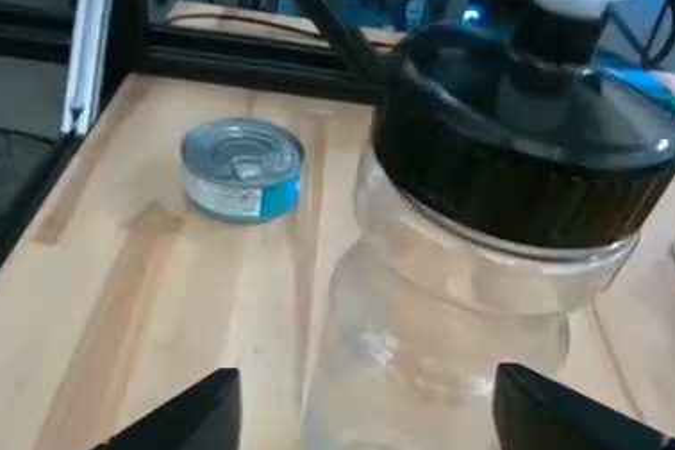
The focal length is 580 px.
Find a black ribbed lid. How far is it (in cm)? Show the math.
Position in the image: (529, 145)
Edge pixels: (497, 236), (565, 19)
Apparent span = √((565 − 497)² + (236 − 19)²) = 227 px
True span ≈ 4.4 cm
Distance from the camera = focal length × true span ÷ apparent span = 580 × 4.4 ÷ 227 = 11.2 cm
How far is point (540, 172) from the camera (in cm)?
10.8
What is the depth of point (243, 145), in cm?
41.3
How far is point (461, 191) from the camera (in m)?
0.12
